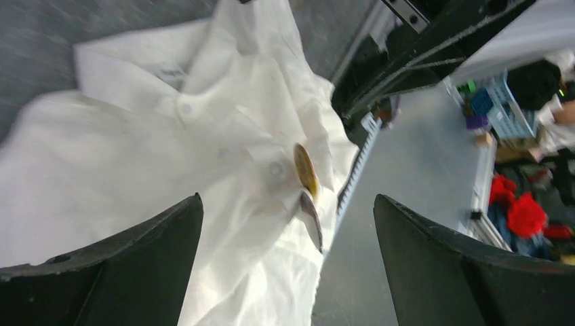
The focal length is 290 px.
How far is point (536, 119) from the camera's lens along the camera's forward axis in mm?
843

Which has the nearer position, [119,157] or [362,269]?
[119,157]

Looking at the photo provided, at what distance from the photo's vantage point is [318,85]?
1.402 ft

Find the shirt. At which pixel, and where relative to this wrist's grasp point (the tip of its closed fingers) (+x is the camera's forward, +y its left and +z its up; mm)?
(170, 136), offset (138, 118, 46)

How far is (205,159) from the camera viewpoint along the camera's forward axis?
0.934 ft

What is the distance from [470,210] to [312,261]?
1.783 feet

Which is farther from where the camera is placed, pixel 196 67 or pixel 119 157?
pixel 196 67

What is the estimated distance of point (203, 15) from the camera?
352mm

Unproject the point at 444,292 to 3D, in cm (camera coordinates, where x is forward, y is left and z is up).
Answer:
(8.0, -4.2, -3.5)

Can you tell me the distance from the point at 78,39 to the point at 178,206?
9.95 inches

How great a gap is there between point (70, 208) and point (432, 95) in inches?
27.92

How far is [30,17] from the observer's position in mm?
251

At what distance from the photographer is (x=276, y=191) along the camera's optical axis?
0.763 ft

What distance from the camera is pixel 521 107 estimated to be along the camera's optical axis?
811 mm

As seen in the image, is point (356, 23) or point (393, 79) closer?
point (393, 79)

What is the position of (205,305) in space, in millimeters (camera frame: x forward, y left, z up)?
(276, 83, -133)

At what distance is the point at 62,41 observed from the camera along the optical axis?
263 millimetres

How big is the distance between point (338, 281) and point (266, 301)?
14.4 centimetres
